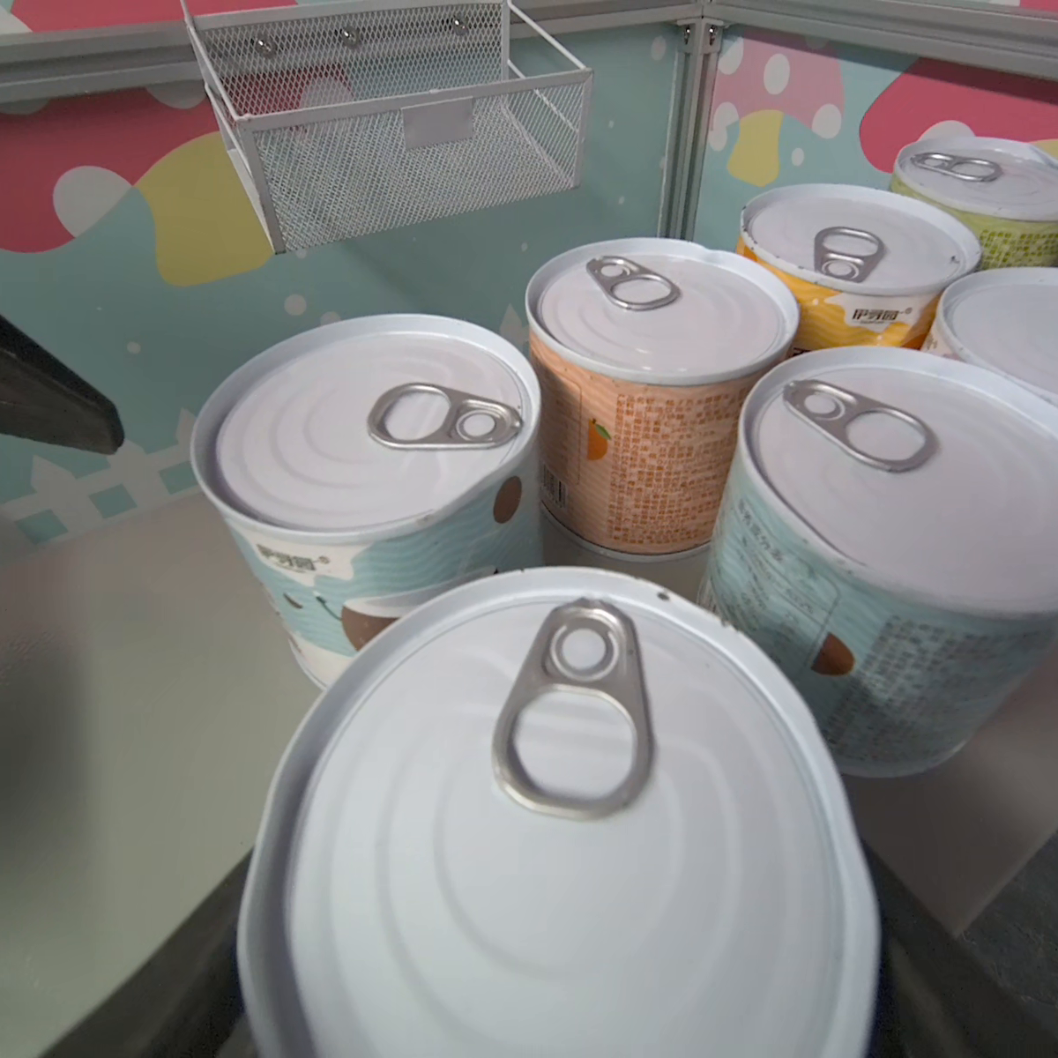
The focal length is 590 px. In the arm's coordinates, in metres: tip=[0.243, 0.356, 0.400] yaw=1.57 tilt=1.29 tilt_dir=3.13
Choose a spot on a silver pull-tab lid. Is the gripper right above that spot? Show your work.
Silver pull-tab lid: at (554, 871)
Where the gripper would land: (553, 842)
Error right in the picture ~ 0.000 m
Error up in the picture ~ -0.010 m
Picture right, in the arm's axes = (cos(yaw), sin(yaw)) = (cos(1.57), sin(1.57)) = (0.001, 1.000)
Picture up, in the arm's axes = (-sin(yaw), cos(yaw)) = (-1.000, 0.001)
Move = error right * picture right + error up * picture up = 0.000 * (0.001, 1.000) + (-0.010) * (-1.000, 0.001) = (0.010, 0.000) m
Target = tip + move = (0.243, 0.356) + (0.010, 0.000) = (0.253, 0.356) m
Length of the move = sqrt(0.010**2 + 0.000**2) = 0.010 m
Lined up (within 0.02 m)? 0.010 < 0.02, so yes
